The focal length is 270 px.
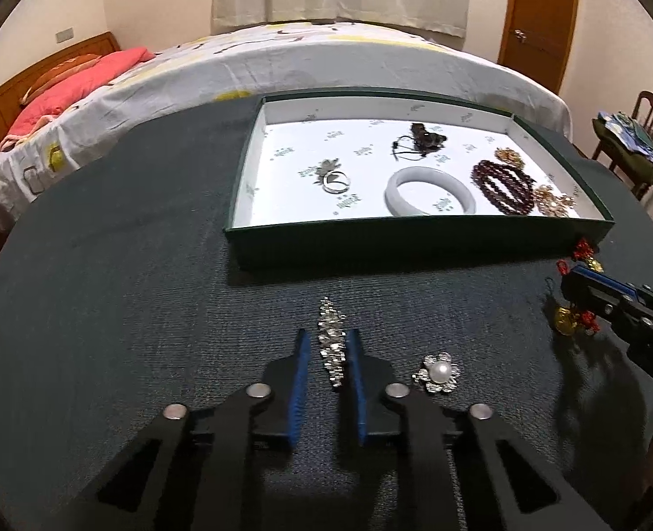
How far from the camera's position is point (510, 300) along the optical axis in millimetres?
140

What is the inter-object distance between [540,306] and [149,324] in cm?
24.2

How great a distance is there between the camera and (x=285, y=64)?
40.0cm

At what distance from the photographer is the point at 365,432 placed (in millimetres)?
62

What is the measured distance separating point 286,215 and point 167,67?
23.31 inches

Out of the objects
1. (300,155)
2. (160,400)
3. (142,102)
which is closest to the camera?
(160,400)

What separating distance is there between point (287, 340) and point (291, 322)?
1.0 cm

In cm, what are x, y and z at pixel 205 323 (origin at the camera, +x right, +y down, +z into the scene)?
(-6.5, 3.1, 13.3)

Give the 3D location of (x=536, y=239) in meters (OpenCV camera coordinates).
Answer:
(0.148, -0.019, 0.151)

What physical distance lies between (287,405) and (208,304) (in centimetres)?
8.7

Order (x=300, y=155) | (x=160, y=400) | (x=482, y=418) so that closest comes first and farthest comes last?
1. (x=482, y=418)
2. (x=160, y=400)
3. (x=300, y=155)

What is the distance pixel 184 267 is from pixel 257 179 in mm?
92

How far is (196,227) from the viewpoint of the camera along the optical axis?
177mm

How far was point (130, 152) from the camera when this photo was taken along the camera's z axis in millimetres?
270

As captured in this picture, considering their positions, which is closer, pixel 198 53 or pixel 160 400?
pixel 160 400

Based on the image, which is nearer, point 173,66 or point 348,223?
point 348,223

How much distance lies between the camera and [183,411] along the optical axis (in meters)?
0.06

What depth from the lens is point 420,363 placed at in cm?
12.1

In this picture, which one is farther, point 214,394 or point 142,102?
point 142,102

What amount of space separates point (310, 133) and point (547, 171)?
278 millimetres

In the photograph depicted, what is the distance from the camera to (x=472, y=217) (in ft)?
0.43

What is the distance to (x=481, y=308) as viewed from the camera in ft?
0.45

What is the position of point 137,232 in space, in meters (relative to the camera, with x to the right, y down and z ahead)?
(-0.148, -0.027, 0.177)
